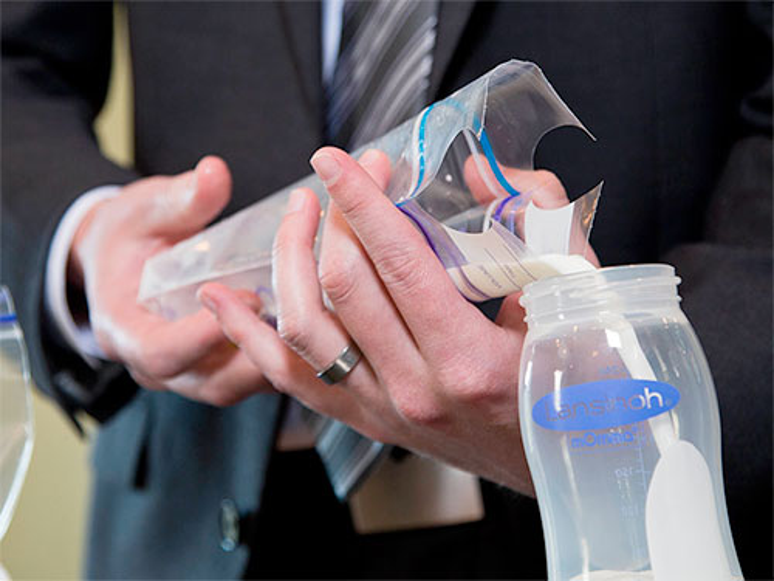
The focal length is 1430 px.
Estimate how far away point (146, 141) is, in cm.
83.4
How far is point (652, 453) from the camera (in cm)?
44.5
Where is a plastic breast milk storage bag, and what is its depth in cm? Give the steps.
Pixel: (428, 191)
Edges: (143, 284), (582, 126)
Span in the image = sqrt((582 - 143)^2 + (284 - 126)^2) = 467 px
Physical span ≈ 17.2 cm
Depth = focal length * physical span / span in the image = 1430 * 17.2 / 467 = 52.7 cm
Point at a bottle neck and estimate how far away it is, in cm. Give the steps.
Pixel: (599, 293)
Edges: (522, 304), (678, 282)
Span in the image = sqrt((678 - 522)^2 + (304 - 282)^2) = 158 px
Physical span ≈ 4.9 cm
Depth = focal length * physical span / span in the image = 1430 * 4.9 / 158 = 44.3 cm
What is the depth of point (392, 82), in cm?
73.4
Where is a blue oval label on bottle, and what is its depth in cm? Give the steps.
Pixel: (604, 405)
Edges: (533, 414), (678, 394)
Span in the image = sqrt((678 - 533)^2 + (414 - 394)^2) = 146 px
Physical span ≈ 4.5 cm
Depth = focal length * physical span / span in the image = 1430 * 4.5 / 146 = 44.1 cm
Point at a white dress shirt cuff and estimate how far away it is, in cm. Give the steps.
Pixel: (59, 276)
Edges: (70, 346), (81, 195)
Span in the image = sqrt((81 - 70)^2 + (346 - 195)^2) = 151 px
Physical span ≈ 7.9 cm
Depth = focal length * physical span / span in the image = 1430 * 7.9 / 151 = 74.8 cm
